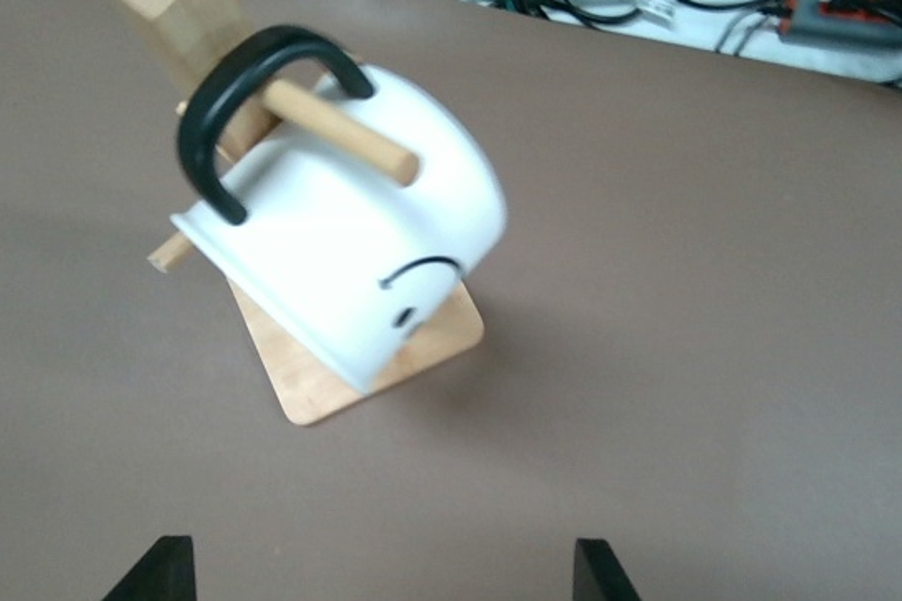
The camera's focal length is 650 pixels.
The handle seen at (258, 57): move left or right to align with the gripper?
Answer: right
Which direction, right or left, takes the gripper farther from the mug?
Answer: right
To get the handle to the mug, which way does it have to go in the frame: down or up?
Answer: down
